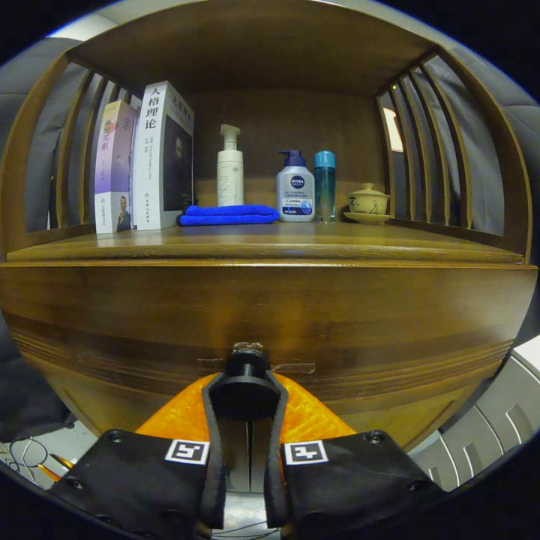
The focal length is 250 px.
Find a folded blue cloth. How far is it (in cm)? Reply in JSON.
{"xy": [228, 215], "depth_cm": 32.4}
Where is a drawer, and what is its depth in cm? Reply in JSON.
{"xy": [364, 352], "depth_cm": 15.5}
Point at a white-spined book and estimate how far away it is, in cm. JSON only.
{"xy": [161, 155], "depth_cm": 27.0}
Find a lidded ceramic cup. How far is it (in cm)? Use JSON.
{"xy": [368, 203], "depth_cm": 36.2}
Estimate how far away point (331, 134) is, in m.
0.403
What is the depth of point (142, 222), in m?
0.291
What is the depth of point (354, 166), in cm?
42.2
